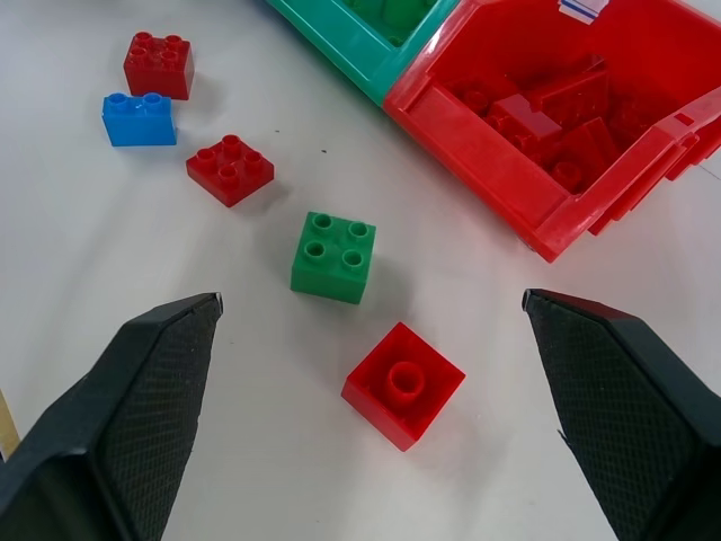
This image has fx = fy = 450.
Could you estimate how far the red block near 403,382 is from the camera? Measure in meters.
Approx. 0.162 meters
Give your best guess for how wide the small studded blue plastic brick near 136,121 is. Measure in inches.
Approx. 1.2 inches
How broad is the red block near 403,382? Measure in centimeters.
Approx. 3.2 centimeters
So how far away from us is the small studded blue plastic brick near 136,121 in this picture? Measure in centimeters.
Approx. 22.1 centimeters
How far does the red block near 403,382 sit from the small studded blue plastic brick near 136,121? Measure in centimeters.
Approx. 18.2 centimeters
